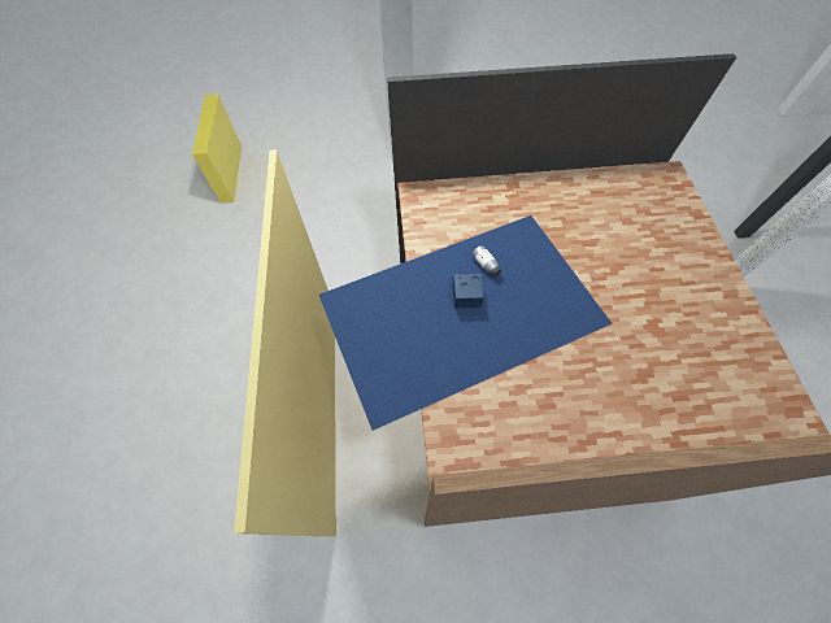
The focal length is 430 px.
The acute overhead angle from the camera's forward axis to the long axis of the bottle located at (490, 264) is 31°.
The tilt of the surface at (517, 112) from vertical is 0°.
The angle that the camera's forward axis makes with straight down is 28°.
